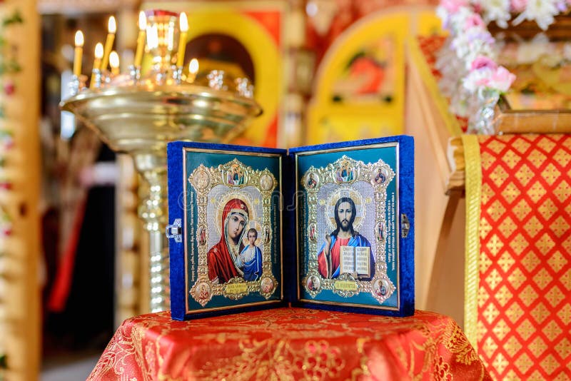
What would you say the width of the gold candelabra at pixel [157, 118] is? About 0.43 meters.
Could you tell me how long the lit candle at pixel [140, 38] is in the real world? About 0.13 meters.
